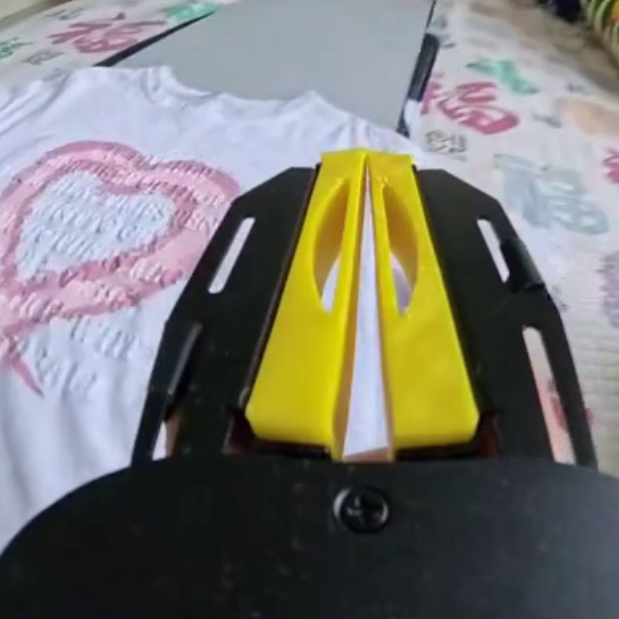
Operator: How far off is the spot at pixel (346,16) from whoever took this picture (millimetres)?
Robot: The depth is 1219 mm.
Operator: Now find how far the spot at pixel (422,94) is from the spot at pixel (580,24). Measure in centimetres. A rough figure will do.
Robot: Straight line: 167 cm.
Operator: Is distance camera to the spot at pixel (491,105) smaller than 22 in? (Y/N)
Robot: N
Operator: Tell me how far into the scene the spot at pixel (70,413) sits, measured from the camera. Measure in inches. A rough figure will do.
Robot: Approximately 16 in.
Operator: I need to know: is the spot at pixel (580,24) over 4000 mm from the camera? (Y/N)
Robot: N
